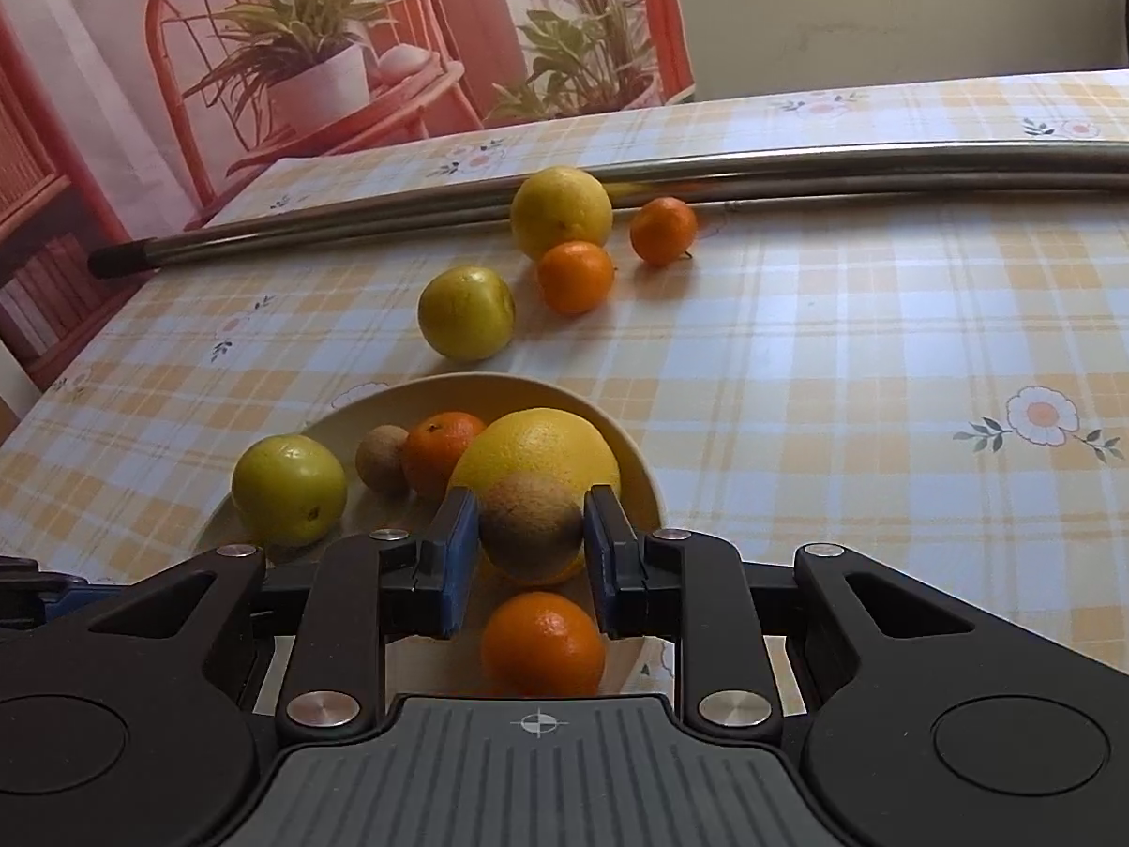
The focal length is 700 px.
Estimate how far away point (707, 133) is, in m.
0.471
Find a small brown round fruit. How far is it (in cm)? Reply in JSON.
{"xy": [377, 461], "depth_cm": 28.0}
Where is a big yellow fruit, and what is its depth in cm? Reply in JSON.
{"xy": [560, 202], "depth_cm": 35.5}
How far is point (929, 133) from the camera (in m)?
0.383
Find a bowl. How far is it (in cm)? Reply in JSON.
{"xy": [419, 668], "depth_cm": 22.0}
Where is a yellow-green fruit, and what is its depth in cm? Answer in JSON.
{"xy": [466, 308], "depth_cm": 32.7}
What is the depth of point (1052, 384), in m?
0.220
